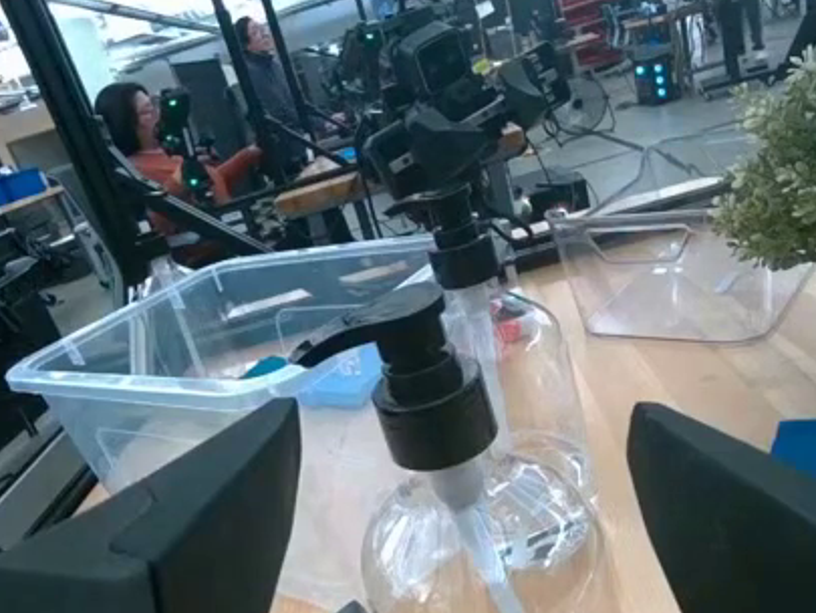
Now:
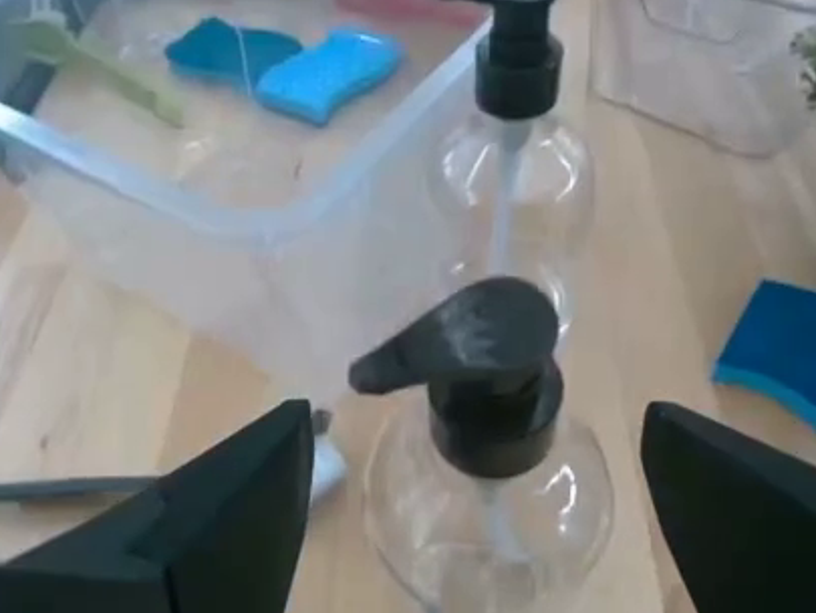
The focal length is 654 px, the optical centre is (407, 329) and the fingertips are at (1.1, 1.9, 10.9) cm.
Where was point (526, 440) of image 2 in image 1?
[462, 413]
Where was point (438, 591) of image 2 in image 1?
out of view
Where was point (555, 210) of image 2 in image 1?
[531, 370]
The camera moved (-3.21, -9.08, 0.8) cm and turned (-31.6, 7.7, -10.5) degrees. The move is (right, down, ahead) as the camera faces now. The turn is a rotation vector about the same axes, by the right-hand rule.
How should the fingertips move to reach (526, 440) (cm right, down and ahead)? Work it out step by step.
Match in image 1: (462, 413)
Lens distortion: small
Corrected for the turn = (462, 413) rotated by (31.6, -7.7, 10.5) degrees = (391, 37)
Shift in y = 37 - 440 = -403 px
Pixels from centre = 37 - 329 = -292 px
Depth = (focal length · move down - pixels from centre · move ahead) / shift = (654 · (-9.08) - (-292) · 0.8) / (-403) = (-5938.32 - (-233.6)) / (-403) = -5704.72 / (-403) = 14.2 cm
Right of the camera = (x - centre x) · depth / focal length = (526 - 407) · 14.2 / 654 = 2.6 cm
Down from the camera = (y - centre y) · depth / focal length = (440 - 329) · 14.2 / 654 = 2.4 cm
Offset = (right, down, depth) - fingertips = (2.6, 2.4, 14.2) - (1.1, 1.9, 10.9) = (1.5, 0.5, 3.3) cm
If I closed now, would that point be between the fingertips? no
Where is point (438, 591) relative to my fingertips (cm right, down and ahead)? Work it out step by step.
Match in image 1: out of view, so can't triangulate
Depth by eye ≈ 19.0 cm
Right of the camera = (x - centre x) · depth / focal length = (438 - 407) · 19.0 / 654 = 0.9 cm
Down from the camera = (y - centre y) · depth / focal length = (591 - 329) · 19.0 / 654 = 7.6 cm
Offset = (right, down, depth) - fingertips = (0.9, 7.6, 19.0) - (1.1, 1.9, 10.9) = (-0.2, 5.7, 8.1) cm
If I closed now, would that point be between the fingertips? no
